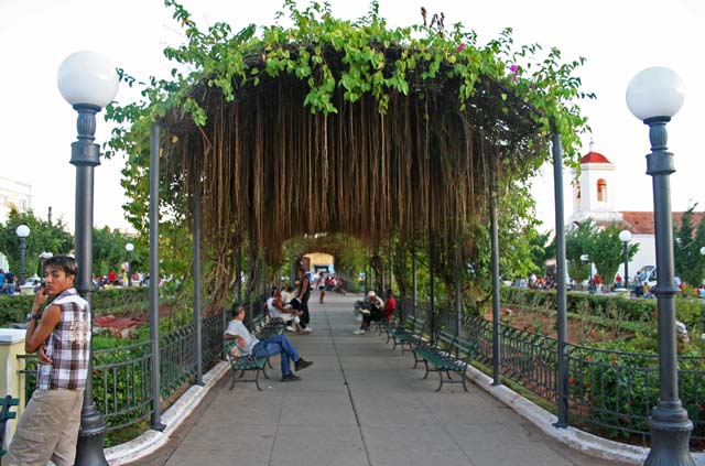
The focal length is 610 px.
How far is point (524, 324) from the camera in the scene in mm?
15086

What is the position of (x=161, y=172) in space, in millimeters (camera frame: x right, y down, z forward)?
(-2431, -771, 7727)

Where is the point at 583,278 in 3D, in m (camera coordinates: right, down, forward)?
(15.05, 2.95, 39.62)

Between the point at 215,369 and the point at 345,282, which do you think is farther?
the point at 345,282

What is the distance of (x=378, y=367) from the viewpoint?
10094mm

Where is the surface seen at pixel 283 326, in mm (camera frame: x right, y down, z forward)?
(-1544, 2100, 13625)

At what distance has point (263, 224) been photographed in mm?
10562

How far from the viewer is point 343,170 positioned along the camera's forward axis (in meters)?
7.79

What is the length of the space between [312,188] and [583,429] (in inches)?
161

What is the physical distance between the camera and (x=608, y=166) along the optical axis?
60.5 metres

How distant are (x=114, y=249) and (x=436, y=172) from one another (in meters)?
44.6

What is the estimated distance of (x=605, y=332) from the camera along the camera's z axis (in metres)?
13.7

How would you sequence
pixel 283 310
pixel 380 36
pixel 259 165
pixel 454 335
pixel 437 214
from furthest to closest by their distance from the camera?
pixel 283 310
pixel 454 335
pixel 437 214
pixel 259 165
pixel 380 36

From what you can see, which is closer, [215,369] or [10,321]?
[215,369]

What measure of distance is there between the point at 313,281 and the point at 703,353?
4714 centimetres

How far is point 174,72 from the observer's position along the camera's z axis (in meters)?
5.95

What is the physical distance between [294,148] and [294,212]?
8.78 ft

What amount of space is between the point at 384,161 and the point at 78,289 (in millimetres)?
4360

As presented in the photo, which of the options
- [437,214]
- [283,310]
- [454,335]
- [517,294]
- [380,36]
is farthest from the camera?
[517,294]

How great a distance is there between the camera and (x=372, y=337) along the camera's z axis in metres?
15.0

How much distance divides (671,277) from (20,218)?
36.9 meters

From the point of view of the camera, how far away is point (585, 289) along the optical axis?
148ft

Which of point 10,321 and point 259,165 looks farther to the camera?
point 10,321
